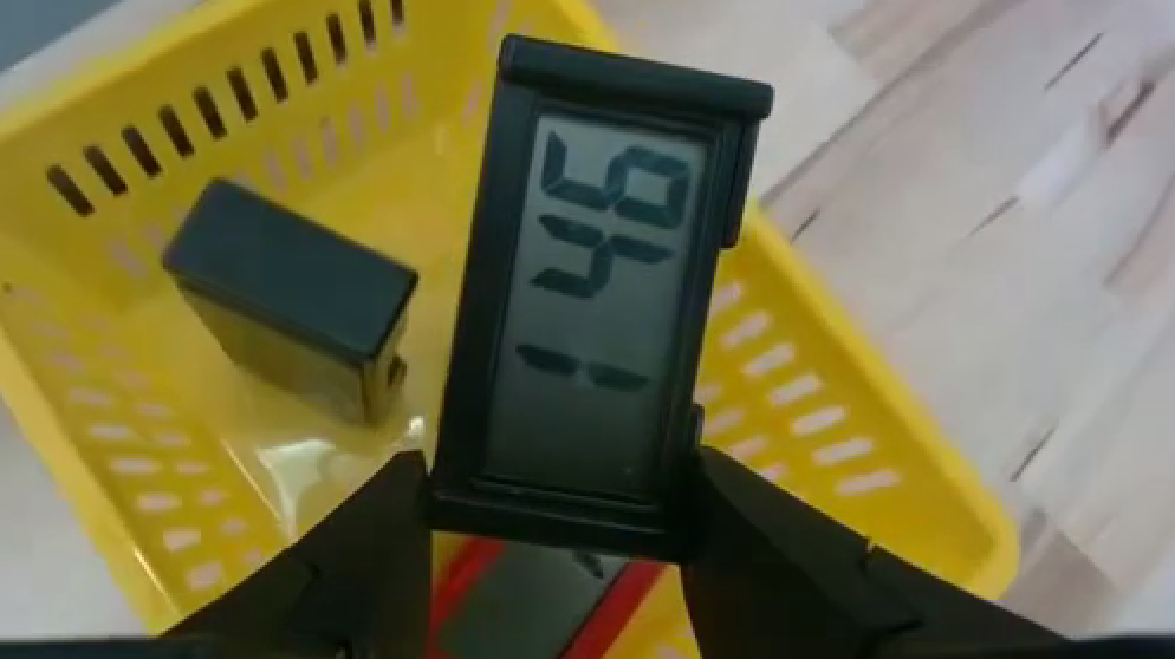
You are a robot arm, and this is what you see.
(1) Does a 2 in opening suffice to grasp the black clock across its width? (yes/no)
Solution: Yes
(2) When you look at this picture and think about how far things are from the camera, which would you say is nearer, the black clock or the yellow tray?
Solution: The black clock
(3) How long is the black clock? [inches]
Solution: 2.4 in
